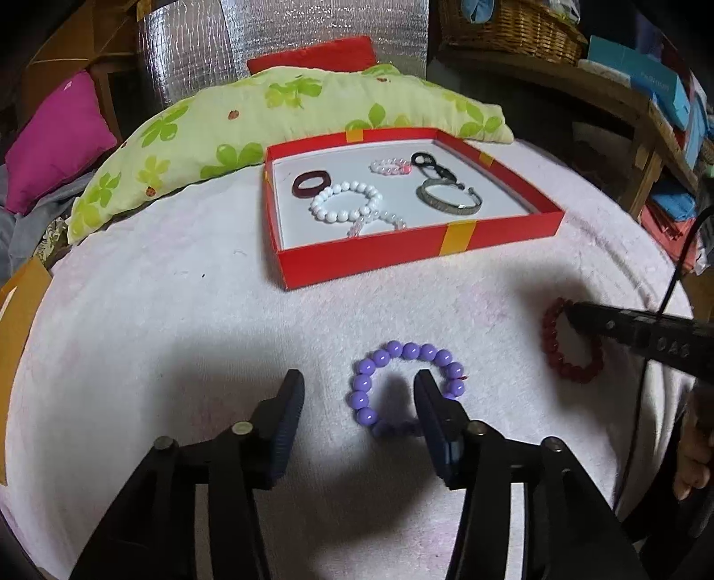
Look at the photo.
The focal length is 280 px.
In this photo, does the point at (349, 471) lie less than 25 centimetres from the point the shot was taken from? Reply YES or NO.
YES
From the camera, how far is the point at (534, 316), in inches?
~6.2 inches
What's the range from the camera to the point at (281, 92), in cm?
~32.8 centimetres
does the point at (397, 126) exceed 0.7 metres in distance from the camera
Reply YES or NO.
NO
